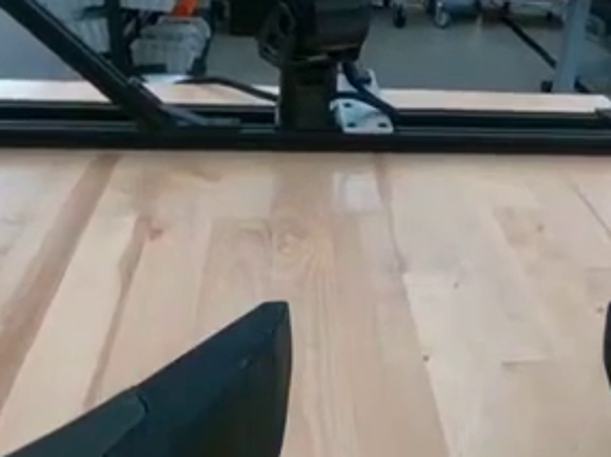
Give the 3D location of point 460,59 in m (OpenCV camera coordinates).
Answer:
(0.772, -0.835, 3.341)

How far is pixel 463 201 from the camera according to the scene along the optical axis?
58.5 cm

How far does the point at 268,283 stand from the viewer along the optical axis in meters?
0.482

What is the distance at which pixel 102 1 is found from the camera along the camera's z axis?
8.270 ft

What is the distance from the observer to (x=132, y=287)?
18.75 inches

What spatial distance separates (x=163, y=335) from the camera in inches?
17.14

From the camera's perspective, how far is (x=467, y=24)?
12.775 ft

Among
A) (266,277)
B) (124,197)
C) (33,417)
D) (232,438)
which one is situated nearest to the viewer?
(232,438)

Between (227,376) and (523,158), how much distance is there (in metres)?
0.628

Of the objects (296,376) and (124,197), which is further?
(124,197)

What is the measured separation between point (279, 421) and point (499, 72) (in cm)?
329.2

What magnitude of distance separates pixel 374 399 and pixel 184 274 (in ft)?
0.556

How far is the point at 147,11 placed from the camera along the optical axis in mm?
2727

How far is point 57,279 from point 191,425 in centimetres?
44.3

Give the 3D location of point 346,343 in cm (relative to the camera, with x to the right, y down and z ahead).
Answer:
(2.7, 7.0, 42.7)

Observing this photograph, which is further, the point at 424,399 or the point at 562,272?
the point at 562,272

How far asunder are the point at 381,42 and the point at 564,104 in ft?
9.539

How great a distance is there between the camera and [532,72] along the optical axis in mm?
3184

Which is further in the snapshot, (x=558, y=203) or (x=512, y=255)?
(x=558, y=203)

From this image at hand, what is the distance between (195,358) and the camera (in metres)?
0.084

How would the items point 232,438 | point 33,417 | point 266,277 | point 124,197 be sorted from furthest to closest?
point 124,197 → point 266,277 → point 33,417 → point 232,438

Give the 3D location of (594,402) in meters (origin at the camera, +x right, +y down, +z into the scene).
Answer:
(0.166, 0.100, 0.384)
